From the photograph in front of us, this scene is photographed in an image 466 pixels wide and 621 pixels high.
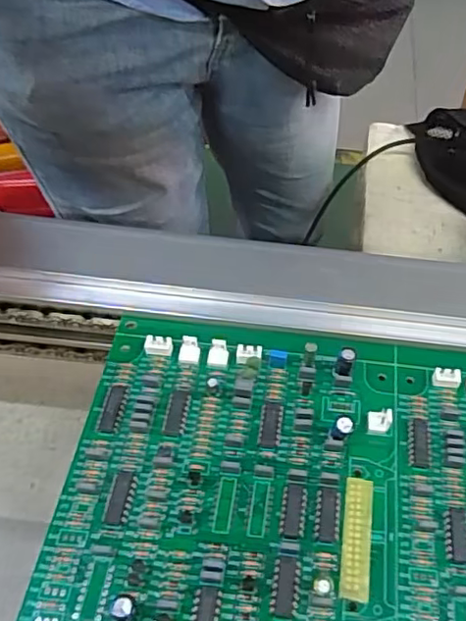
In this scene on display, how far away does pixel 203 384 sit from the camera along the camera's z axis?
244mm

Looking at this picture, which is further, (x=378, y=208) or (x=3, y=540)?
(x=378, y=208)

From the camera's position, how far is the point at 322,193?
0.718 m

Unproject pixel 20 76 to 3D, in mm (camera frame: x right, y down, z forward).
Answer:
(-143, -162, 422)

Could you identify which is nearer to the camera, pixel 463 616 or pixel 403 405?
pixel 463 616

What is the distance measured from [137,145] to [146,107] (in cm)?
3.4

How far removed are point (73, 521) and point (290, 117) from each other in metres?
0.466

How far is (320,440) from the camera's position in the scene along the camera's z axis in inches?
8.88

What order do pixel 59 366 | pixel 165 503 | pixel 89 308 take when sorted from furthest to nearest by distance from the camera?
pixel 59 366 > pixel 89 308 > pixel 165 503

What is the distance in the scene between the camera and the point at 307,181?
0.688 metres

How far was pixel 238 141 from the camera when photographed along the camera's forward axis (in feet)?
1.984

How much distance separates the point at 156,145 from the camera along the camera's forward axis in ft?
1.694

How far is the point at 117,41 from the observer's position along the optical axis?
42.9 cm

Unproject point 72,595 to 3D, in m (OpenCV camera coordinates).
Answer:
(-0.052, 0.094, 0.198)

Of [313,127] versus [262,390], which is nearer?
[262,390]

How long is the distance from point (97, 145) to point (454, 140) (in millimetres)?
395

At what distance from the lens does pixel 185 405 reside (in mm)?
238

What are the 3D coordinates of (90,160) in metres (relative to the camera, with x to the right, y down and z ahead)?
(-0.117, -0.128, 0.514)

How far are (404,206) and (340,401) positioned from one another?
1.482 feet

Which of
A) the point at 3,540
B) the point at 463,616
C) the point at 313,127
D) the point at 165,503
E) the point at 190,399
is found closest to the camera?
the point at 463,616

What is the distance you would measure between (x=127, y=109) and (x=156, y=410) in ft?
1.010

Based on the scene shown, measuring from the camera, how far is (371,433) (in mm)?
227

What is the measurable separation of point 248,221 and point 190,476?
59.8 centimetres
